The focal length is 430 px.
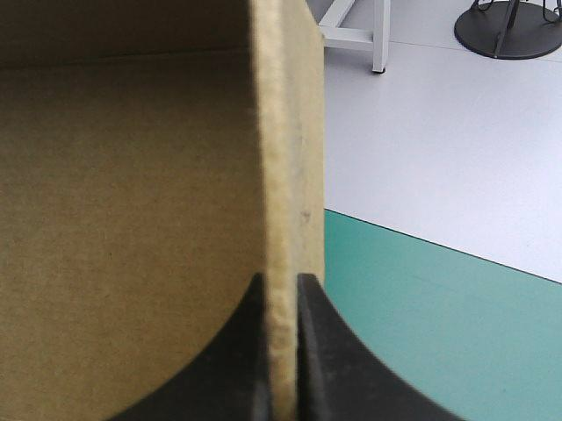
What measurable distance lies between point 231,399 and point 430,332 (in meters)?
0.456

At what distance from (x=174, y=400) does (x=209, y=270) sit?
0.529 ft

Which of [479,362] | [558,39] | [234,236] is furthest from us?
[558,39]

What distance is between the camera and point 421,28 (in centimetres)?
245.0

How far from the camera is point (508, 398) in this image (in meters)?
0.417

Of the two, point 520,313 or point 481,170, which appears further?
point 481,170

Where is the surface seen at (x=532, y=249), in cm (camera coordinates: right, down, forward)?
(86.0, 20.3, 149.1)

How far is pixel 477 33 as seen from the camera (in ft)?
7.699

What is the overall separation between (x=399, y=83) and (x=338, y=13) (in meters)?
0.618

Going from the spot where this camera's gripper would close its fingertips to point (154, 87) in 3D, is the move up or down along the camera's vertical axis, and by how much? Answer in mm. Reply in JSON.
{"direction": "up", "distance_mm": 85}

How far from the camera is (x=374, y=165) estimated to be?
1.847 m

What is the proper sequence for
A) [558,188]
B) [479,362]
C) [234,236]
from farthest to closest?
[558,188]
[479,362]
[234,236]

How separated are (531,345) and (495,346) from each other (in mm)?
34

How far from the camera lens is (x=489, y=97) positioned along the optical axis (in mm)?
2014

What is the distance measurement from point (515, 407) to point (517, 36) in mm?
2356

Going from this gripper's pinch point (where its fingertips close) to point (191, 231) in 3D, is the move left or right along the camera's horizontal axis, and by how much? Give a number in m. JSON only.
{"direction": "left", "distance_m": 0.047}

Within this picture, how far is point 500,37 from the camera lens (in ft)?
7.464

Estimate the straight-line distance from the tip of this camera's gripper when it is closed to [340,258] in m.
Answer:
0.428

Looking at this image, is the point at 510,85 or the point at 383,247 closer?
the point at 383,247

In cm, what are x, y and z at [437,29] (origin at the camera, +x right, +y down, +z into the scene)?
(87.4, -89.3, 242.6)

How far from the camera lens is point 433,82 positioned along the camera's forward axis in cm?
213.8

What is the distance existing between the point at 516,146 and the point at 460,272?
1.518 meters

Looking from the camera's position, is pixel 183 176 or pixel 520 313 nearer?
pixel 183 176

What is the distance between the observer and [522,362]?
0.434 m

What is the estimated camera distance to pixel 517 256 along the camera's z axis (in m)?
1.483

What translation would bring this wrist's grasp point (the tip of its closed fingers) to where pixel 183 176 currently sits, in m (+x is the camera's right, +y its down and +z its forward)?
(-0.051, -0.039, 0.100)

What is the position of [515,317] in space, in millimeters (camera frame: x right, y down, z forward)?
(248, 135, 462)
